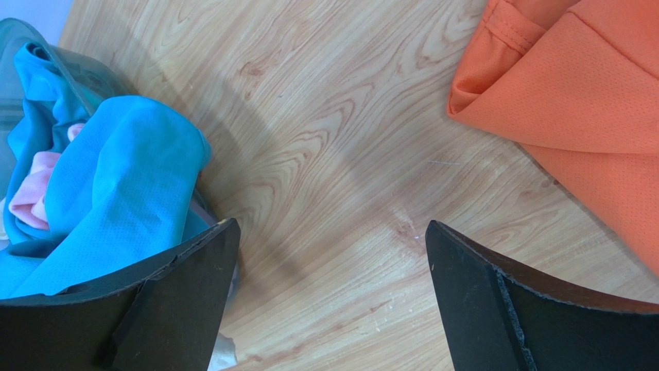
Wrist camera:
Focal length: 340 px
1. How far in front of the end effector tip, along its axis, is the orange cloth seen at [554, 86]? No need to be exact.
6 centimeters
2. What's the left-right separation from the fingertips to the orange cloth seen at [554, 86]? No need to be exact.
10 centimeters to the right
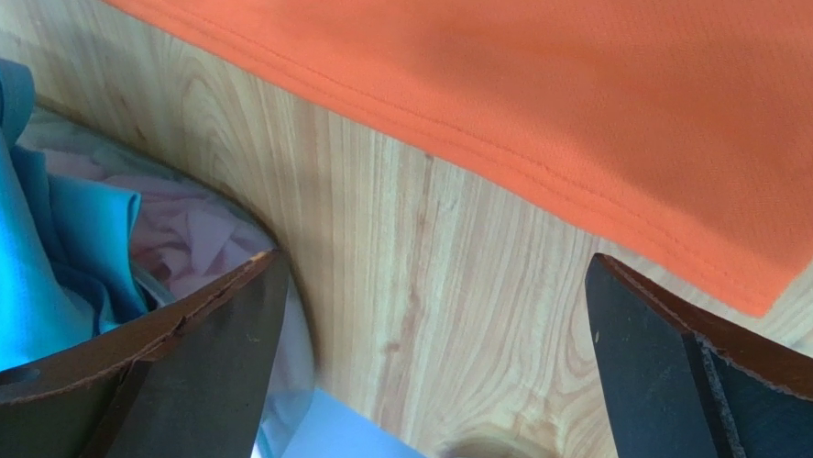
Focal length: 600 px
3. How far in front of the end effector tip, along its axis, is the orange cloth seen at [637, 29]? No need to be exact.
5 centimeters
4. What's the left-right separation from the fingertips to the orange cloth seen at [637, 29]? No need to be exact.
5 centimeters to the right
